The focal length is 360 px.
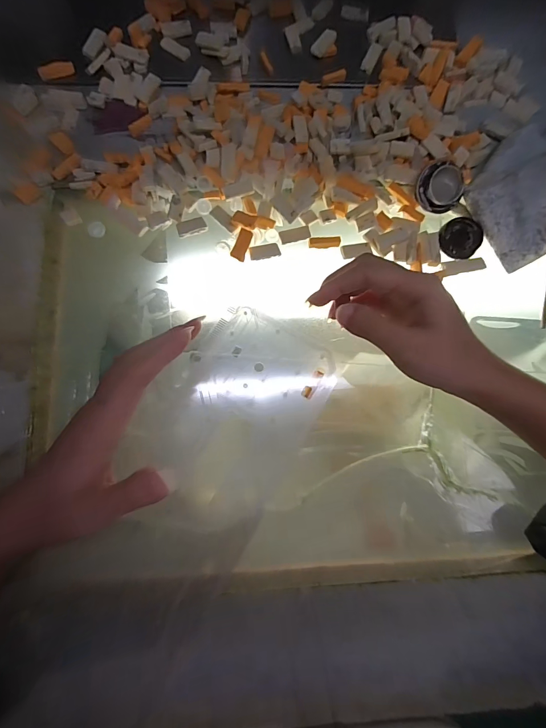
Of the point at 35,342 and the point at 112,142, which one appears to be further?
the point at 112,142

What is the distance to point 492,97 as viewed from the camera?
0.31 metres

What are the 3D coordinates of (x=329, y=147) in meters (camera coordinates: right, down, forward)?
(0.044, -0.169, 0.279)

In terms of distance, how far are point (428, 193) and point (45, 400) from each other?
0.32 meters

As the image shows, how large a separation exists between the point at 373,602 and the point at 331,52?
0.43 m

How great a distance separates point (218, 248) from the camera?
272mm

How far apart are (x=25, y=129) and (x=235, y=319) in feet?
0.74

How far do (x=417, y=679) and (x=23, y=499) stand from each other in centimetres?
26.9

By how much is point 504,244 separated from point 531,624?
26.4 centimetres

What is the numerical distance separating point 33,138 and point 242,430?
0.922 ft

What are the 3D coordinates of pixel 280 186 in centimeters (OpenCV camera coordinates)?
(0.5, -13.6, 27.5)

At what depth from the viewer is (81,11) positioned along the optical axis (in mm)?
381

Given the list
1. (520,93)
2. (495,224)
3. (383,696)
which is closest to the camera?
(383,696)

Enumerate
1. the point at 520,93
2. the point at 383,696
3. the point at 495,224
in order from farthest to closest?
the point at 520,93, the point at 495,224, the point at 383,696

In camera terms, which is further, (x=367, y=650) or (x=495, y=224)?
(x=495, y=224)

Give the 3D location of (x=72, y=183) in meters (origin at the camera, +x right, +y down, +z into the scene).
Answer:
(-0.157, -0.141, 0.279)

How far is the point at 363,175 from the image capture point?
0.29 m

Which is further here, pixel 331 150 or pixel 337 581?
pixel 331 150

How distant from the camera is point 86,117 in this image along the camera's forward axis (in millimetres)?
291

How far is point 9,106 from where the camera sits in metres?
0.29

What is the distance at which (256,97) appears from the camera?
0.29 metres

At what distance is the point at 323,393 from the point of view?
258mm

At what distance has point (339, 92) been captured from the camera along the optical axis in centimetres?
30.2
